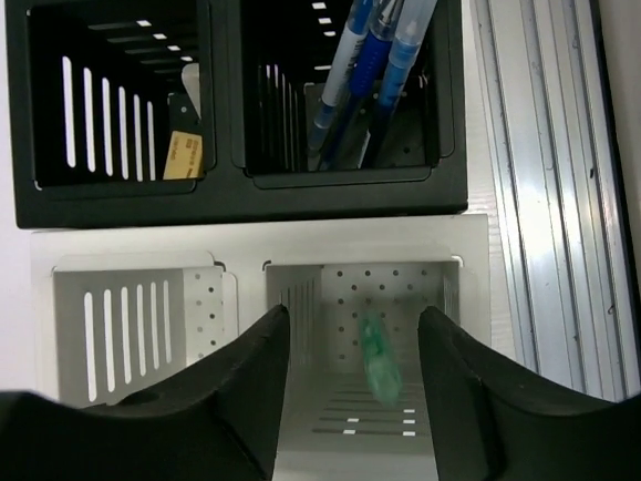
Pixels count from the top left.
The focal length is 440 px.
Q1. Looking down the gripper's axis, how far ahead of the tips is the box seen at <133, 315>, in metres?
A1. The box seen at <133, 315>: 0.046m.

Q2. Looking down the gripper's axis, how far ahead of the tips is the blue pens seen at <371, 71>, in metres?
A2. The blue pens seen at <371, 71>: 0.103m.

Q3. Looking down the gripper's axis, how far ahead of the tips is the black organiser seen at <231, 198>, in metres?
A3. The black organiser seen at <231, 198>: 0.047m.

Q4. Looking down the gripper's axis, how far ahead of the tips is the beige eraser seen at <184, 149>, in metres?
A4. The beige eraser seen at <184, 149>: 0.144m.

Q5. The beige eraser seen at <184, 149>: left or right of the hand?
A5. Should be left.

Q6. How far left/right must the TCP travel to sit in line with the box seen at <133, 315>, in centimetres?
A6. Just about 11.9cm to the left.

